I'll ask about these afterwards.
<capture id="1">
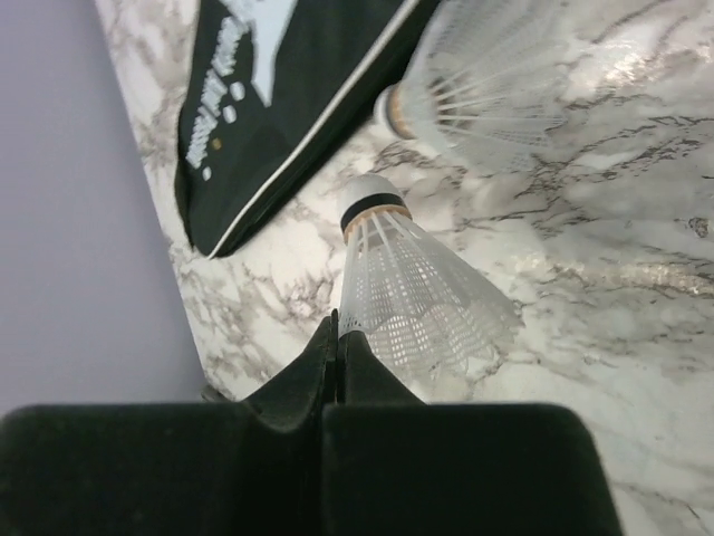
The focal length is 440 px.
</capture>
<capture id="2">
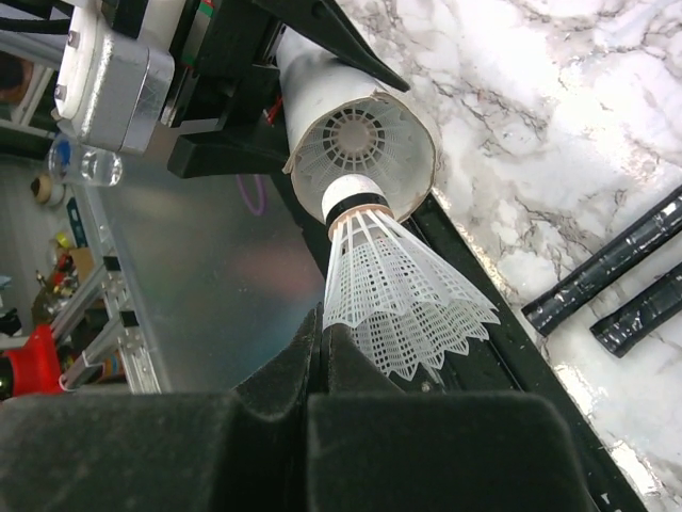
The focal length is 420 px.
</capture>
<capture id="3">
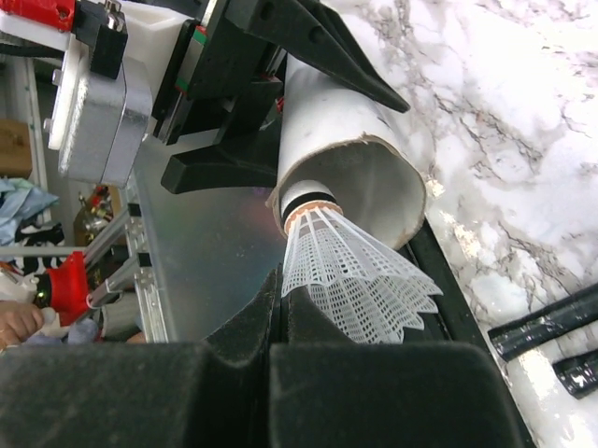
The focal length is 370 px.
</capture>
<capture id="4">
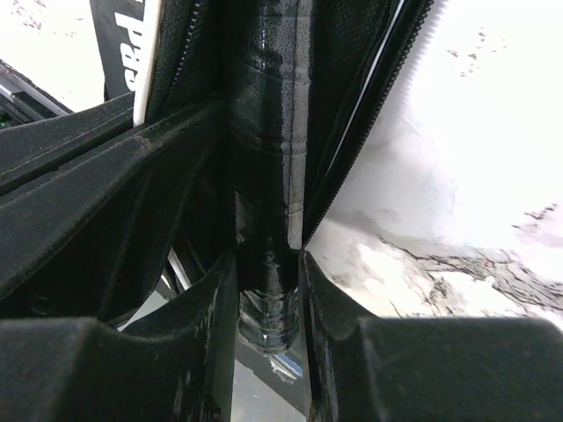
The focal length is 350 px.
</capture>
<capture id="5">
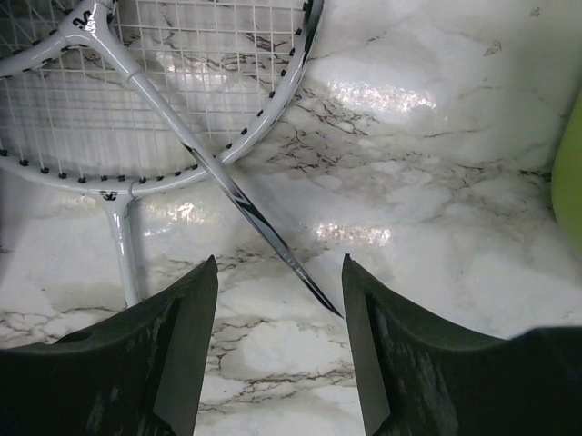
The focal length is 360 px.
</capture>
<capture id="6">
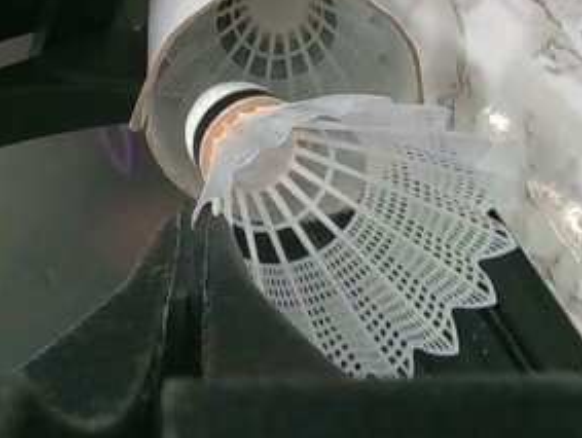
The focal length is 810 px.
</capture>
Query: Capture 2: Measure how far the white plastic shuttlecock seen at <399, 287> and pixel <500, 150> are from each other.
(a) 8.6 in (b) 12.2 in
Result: (b) 12.2 in
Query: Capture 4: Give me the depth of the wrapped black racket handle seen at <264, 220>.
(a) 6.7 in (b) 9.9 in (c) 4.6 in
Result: (c) 4.6 in
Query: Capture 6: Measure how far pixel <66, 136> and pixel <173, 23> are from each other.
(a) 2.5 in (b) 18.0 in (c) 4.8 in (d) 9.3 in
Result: (b) 18.0 in
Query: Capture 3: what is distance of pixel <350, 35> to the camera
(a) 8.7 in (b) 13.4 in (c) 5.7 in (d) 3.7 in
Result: (a) 8.7 in
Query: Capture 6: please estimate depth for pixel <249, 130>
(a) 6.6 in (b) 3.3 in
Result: (a) 6.6 in
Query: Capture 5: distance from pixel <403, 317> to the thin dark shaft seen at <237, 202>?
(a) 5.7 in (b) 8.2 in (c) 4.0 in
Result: (c) 4.0 in
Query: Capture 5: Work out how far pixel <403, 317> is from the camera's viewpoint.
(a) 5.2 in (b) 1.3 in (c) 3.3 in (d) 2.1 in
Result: (c) 3.3 in
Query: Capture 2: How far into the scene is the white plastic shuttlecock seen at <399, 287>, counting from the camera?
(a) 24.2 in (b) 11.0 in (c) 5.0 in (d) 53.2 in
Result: (c) 5.0 in
